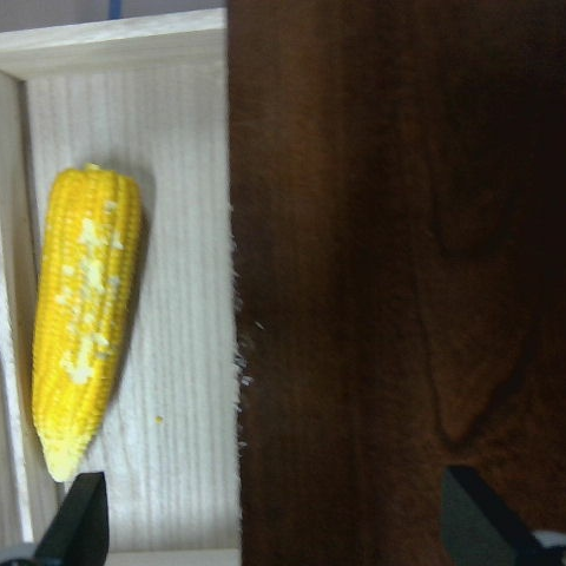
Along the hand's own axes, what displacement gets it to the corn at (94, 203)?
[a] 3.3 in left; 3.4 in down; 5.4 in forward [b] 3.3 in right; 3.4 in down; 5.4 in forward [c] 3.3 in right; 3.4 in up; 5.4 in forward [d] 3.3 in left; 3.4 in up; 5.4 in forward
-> d
